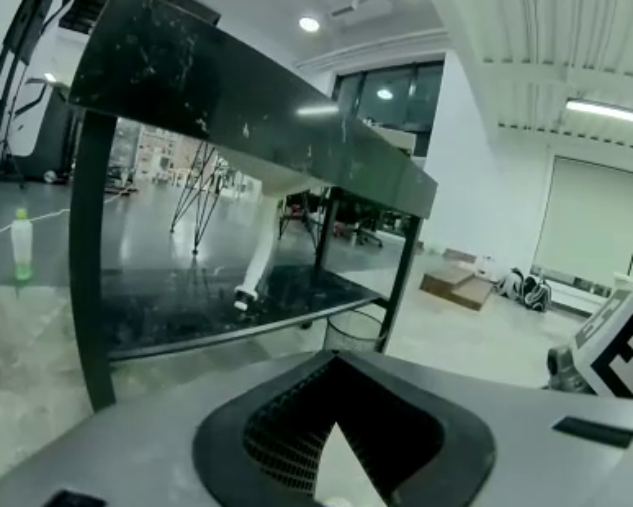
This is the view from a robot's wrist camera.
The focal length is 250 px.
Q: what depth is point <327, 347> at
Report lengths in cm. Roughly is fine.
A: It's roughly 92 cm from the lens.
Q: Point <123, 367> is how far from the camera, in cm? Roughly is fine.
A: 71 cm, roughly.
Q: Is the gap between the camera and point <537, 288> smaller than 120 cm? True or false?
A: False.
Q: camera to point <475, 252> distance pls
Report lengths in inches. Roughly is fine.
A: It's about 165 in away.
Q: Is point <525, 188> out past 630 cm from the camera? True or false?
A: False.
